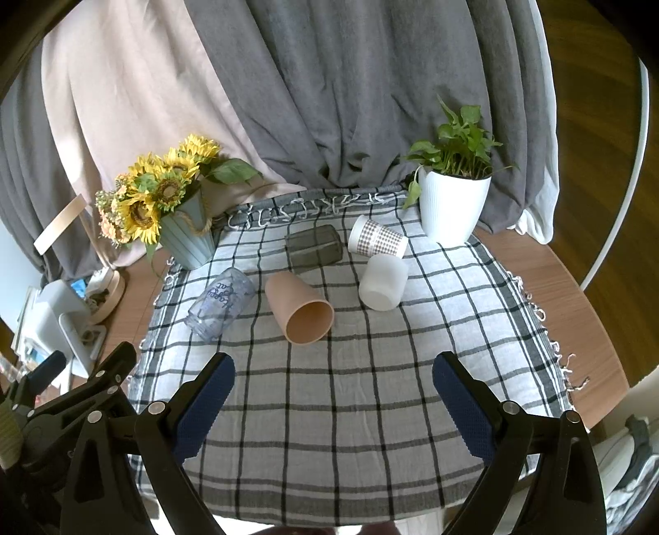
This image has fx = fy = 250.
1. How much extra distance from the camera does pixel <286, 69> have compared with the checked cloth located at <330, 412>? (Unit: cm) Just the number.
5.8
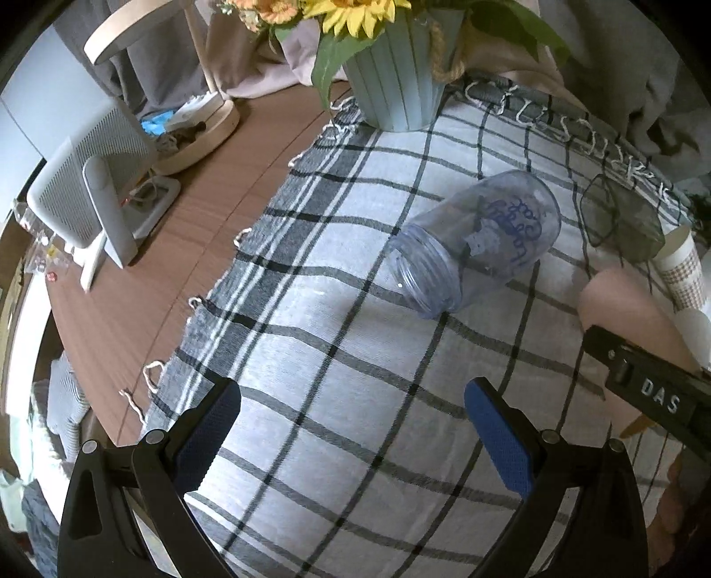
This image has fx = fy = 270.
2. How much extra distance from the camera does pixel <221, 369> have compared with pixel <318, 463>? (Unit: cm) Just the number.
3.3
